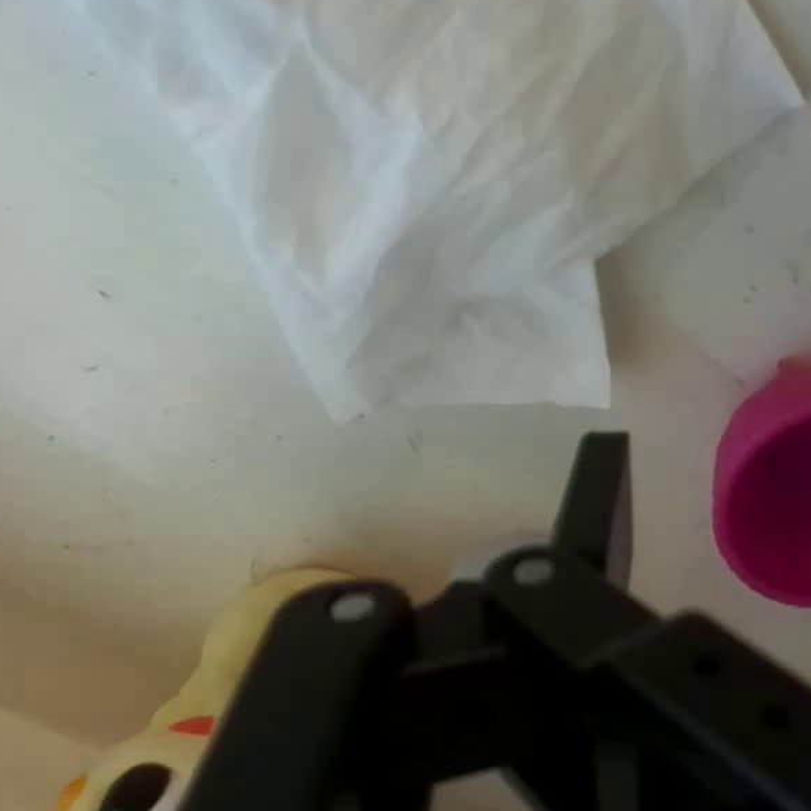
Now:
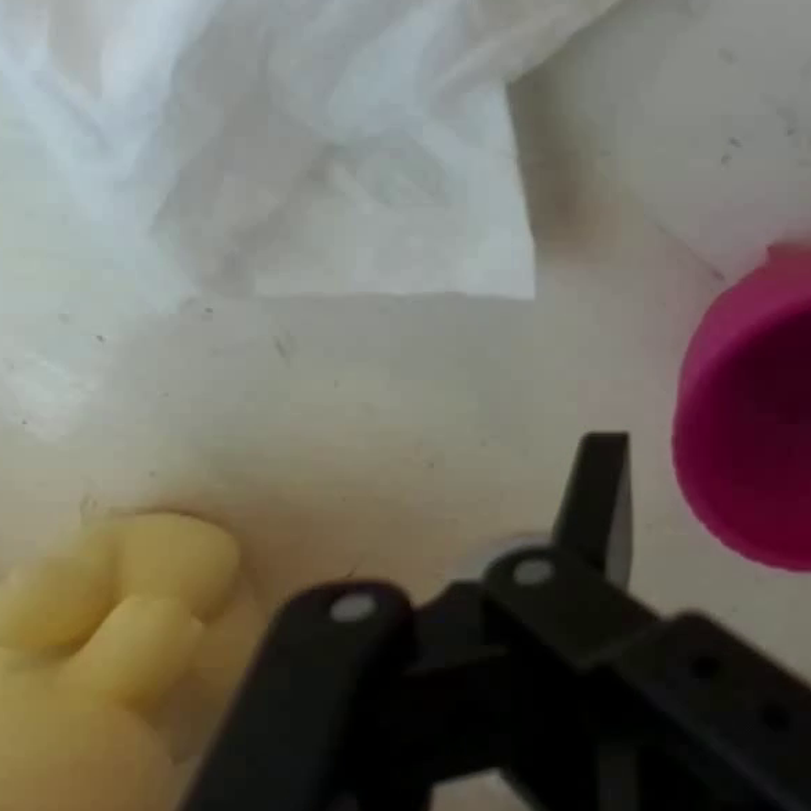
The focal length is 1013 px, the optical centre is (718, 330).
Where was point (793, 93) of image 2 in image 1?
[797, 254]
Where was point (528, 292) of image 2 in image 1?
[605, 402]
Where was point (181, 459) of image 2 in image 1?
[330, 528]
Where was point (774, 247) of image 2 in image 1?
[783, 362]
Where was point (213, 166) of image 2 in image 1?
[391, 324]
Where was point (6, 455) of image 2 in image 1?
[199, 527]
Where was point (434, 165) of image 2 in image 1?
[539, 314]
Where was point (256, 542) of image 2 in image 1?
hidden
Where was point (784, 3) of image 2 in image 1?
[790, 193]
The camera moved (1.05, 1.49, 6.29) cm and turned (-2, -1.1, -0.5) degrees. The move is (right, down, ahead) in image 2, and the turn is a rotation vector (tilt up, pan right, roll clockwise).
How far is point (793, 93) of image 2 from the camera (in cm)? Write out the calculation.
Same point in image 1: (797, 254)
Lens distortion: small
Without the rotation = (797, 254) rotated by (2, 1.1, 0.5) degrees = (818, 219)
Parallax in y = 219 − 93 = 126 px
Pixels from centre = 219 − 330 = -111 px
Depth = (focal length × move down − pixels from centre × move ahead) ÷ parallax = (1013 × 1.49 − (-111) × 6.29) ÷ 126 = (1509.37 − (-698.19)) ÷ 126 = 2207.56 ÷ 126 = 17.5 cm
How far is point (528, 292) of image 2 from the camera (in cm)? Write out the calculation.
Same point in image 1: (605, 402)
Lens distortion: small
Without the rotation = (605, 402) rotated by (2, 1.1, 0.5) degrees = (624, 366)
Parallax in x = 624 − 528 = 96 px
Pixels from centre = 624 − 718 = -94 px
Depth = (focal length × move right − pixels from centre × move ahead) ÷ parallax = (1013 × 1.05 − (-94) × 6.29) ÷ 96 = (1063.65 − (-591.26)) ÷ 96 = 1654.91 ÷ 96 = 17.2 cm
